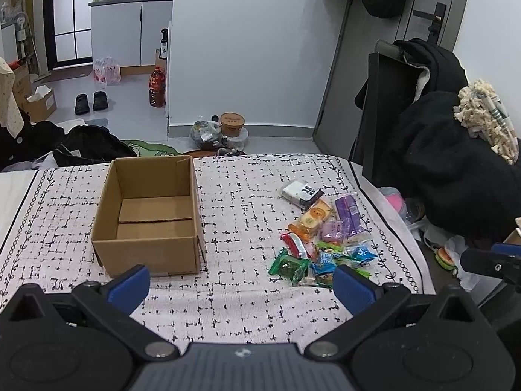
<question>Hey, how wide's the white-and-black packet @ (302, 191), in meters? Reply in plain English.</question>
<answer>Around 0.071 metres, I'd say.</answer>
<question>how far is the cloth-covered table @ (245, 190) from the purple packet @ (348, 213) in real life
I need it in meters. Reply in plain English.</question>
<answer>0.220 metres or so.</answer>
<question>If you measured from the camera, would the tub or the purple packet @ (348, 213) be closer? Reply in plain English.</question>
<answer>The purple packet, I think.</answer>
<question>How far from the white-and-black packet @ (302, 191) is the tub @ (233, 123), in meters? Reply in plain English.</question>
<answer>Roughly 0.996 metres in a straight line.</answer>
